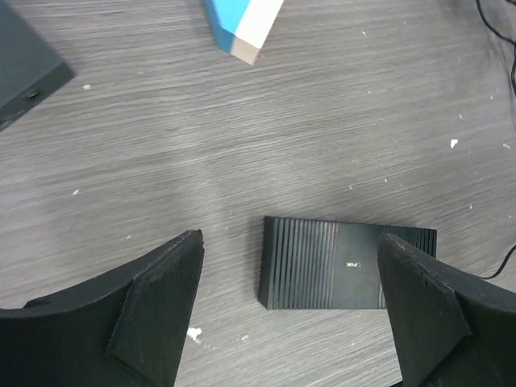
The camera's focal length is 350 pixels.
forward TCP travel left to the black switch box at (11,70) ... 10.6 cm
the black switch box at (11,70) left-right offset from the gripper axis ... Left: 16.6 cm
